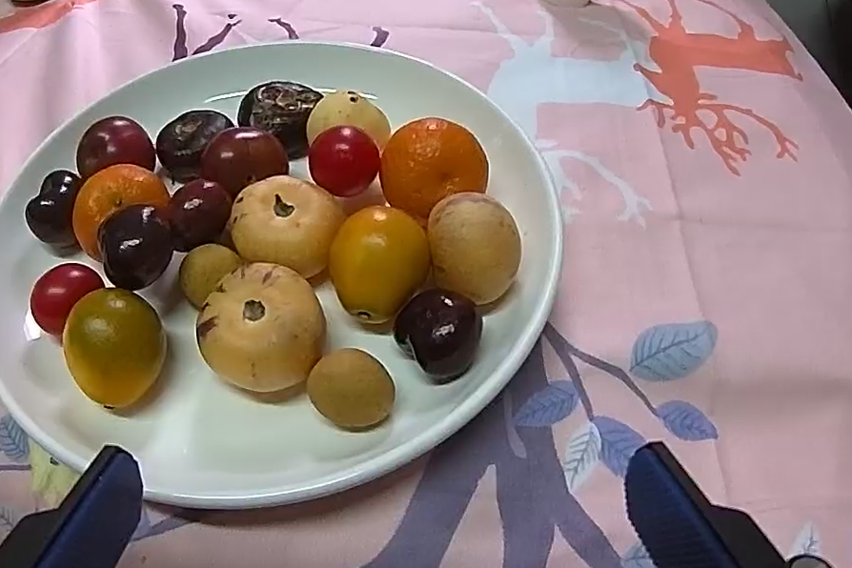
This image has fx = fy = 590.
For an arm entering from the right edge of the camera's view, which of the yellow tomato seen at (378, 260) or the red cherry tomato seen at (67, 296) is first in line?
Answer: The yellow tomato.
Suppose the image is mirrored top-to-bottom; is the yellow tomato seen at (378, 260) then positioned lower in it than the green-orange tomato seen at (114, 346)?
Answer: Yes.
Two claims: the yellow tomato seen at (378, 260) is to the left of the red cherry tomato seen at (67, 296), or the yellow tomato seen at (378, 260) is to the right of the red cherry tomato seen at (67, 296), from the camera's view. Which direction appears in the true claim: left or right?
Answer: Right.
